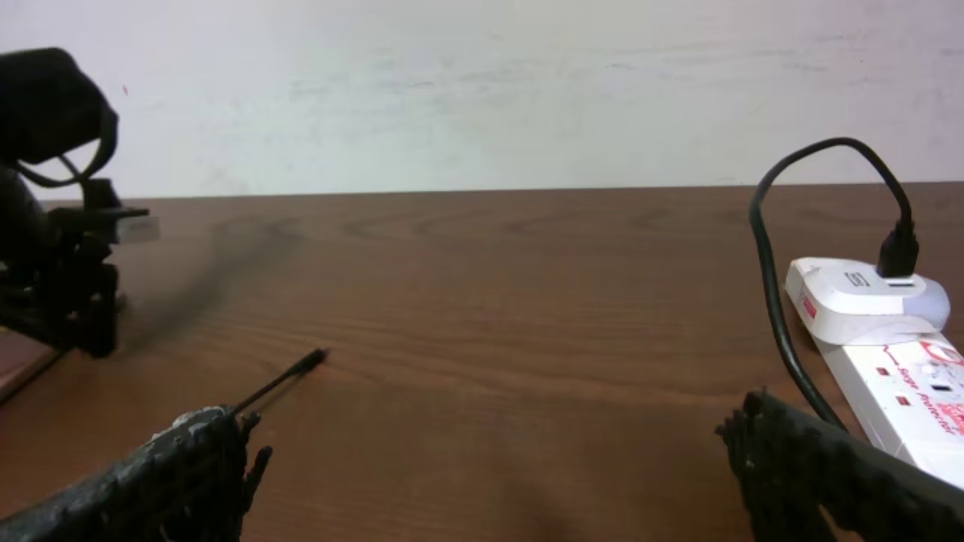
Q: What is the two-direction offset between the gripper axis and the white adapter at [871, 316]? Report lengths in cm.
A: 23.5 right and 7.6 down
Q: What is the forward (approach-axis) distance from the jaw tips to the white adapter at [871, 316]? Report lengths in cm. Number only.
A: 18.2
